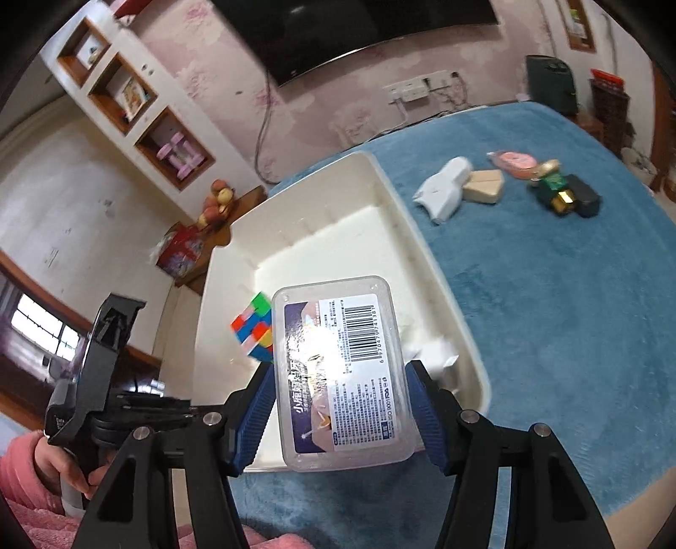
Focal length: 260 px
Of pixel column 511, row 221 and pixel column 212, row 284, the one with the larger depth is pixel column 212, row 284.
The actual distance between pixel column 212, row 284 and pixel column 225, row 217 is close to 90.9 centimetres.
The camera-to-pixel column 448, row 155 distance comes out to 34.8 centimetres.
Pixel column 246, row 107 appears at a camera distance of 89.4 centimetres.
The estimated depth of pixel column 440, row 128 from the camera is 39.9 centimetres.
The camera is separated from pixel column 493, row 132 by 33.1 centimetres.
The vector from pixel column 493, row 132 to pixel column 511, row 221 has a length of 23.1 centimetres.
